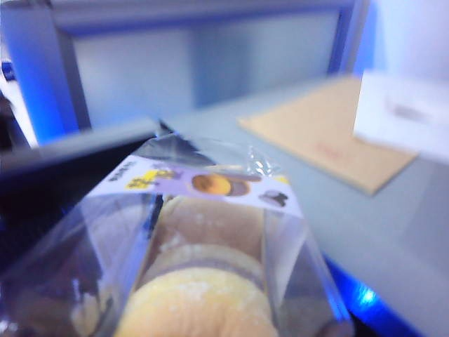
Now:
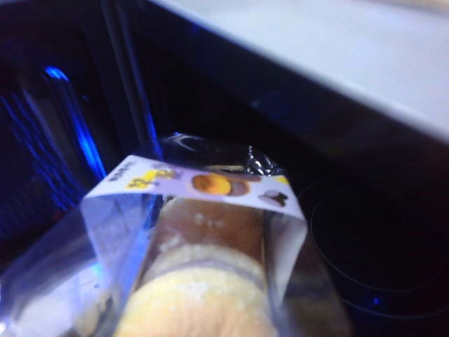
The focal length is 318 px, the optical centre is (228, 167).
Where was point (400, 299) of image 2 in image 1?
out of view
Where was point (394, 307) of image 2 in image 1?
out of view
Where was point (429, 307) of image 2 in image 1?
out of view
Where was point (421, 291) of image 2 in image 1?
out of view
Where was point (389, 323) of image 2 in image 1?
out of view
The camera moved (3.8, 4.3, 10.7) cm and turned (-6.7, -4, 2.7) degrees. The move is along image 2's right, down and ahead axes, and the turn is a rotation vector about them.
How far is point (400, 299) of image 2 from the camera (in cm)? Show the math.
In image 1: out of view, so can't triangulate
Depth by eye: about 25.4 cm
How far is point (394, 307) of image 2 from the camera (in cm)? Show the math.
In image 1: out of view, so can't triangulate
Depth by eye: about 24.9 cm
